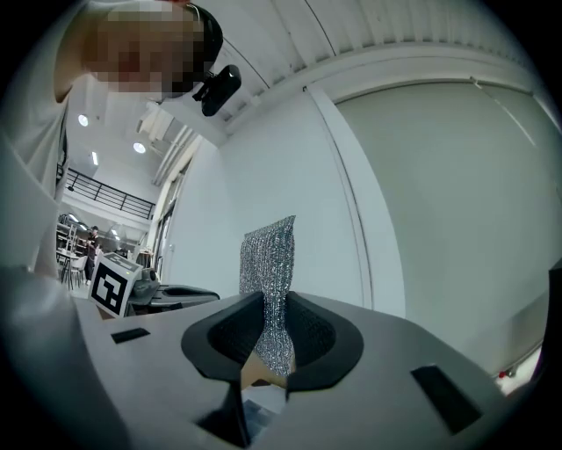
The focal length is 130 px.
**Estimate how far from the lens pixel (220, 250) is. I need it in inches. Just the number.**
31.6

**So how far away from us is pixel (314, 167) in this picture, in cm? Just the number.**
59.5

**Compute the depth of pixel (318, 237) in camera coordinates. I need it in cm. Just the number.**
49.2

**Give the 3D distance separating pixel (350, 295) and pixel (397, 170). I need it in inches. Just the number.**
25.2

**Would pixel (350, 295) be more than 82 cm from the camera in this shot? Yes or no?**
No.

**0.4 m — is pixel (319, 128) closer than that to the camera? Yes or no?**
No.

